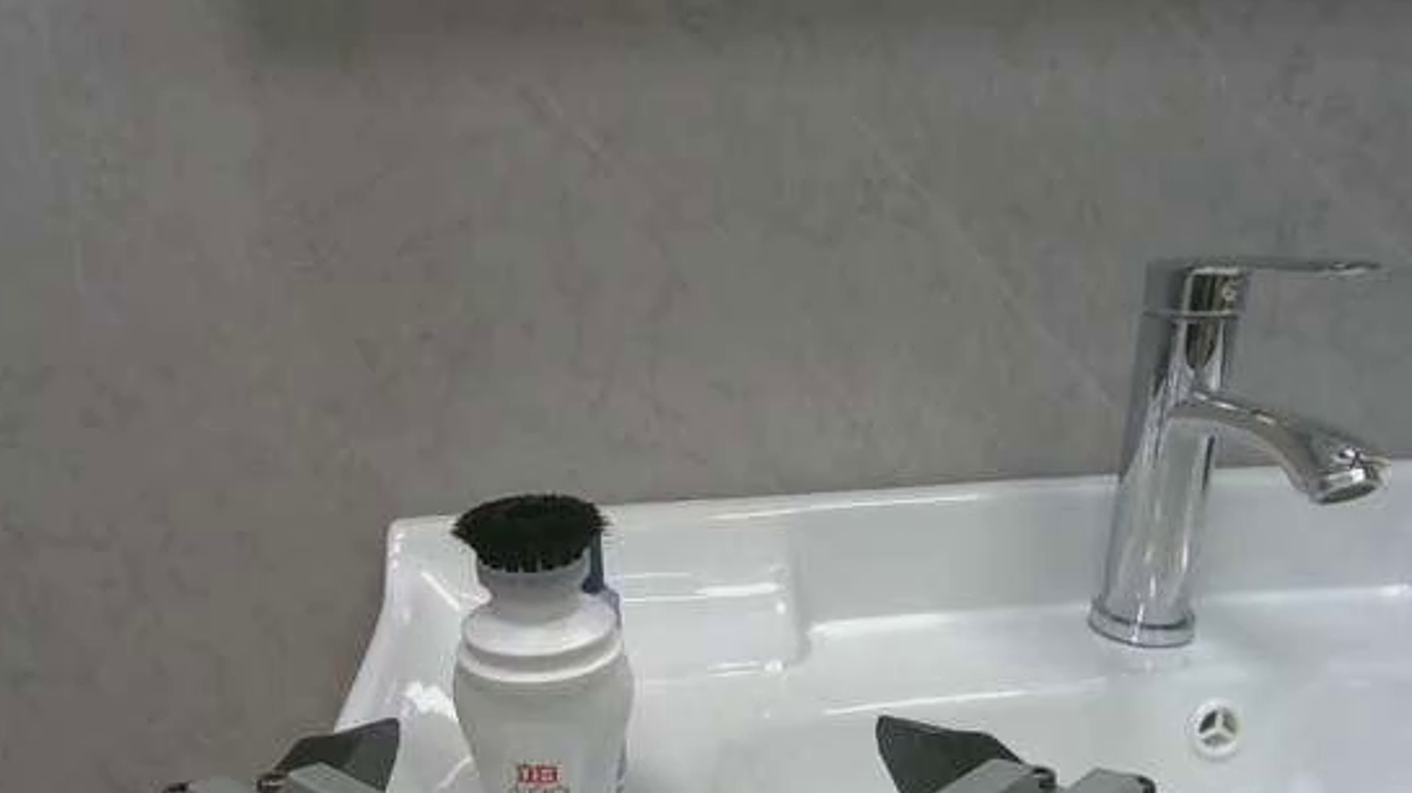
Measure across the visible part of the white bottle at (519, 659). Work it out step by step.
Actual size: about 4.1 cm
Edge pixels: (457, 659), (628, 659)
Apparent size = 628 - 457 = 171 px
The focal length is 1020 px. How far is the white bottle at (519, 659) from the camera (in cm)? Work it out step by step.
Depth = focal length * actual size / apparent size = 1020 * 4.1 / 171 = 24.5 cm
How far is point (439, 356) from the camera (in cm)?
54.5
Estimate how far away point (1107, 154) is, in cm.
54.9
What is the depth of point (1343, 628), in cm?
53.9
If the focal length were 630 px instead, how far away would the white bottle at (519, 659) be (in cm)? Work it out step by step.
Depth = focal length * actual size / apparent size = 630 * 4.1 / 171 = 15.1 cm
